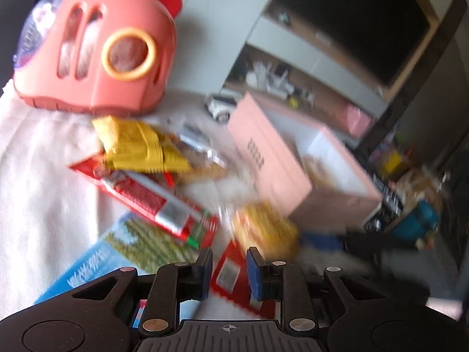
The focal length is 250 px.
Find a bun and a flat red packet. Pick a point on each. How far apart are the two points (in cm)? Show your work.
Bun: pixel (264, 229), depth ≈ 21.8 cm
Flat red packet: pixel (237, 282), depth ≈ 19.8 cm
Offset in the image plane ≈ 4.9 cm
Depth offset = 21.8 − 19.8 = 2.0 cm
Distance = √(offset in the image plane² + depth offset²) = √(4.9² + 2.0²) = 5.3 cm
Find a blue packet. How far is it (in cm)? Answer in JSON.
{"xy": [104, 262], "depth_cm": 14.8}
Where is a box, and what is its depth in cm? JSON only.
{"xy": [271, 159], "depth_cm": 30.1}
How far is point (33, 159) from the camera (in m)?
0.181
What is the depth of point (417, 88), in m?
2.016
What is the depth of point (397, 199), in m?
0.497
